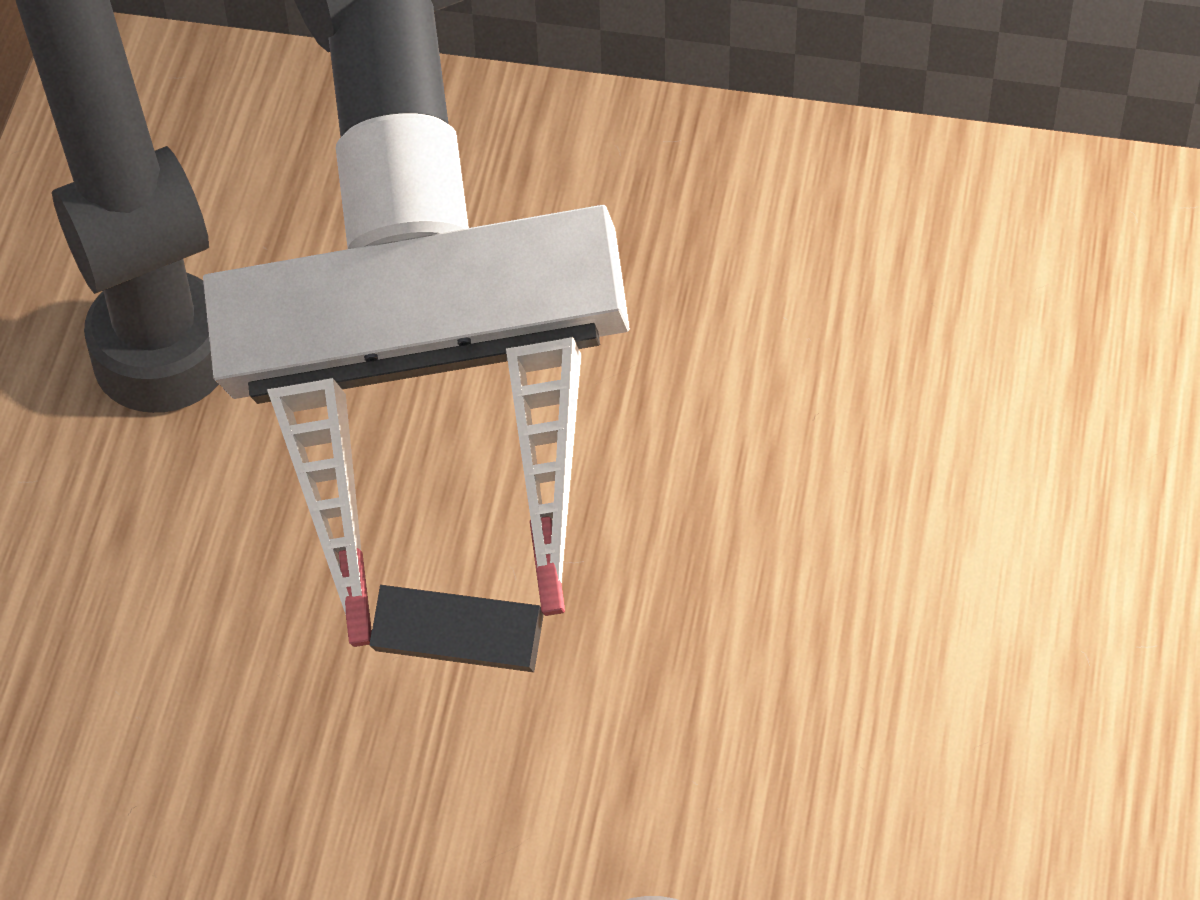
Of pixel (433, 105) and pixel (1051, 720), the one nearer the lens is pixel (433, 105).
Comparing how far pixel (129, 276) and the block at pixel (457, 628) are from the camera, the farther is pixel (129, 276).
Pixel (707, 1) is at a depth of 149 cm.
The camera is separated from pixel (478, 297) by 104 cm.
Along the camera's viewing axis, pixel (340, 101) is 107 cm out.
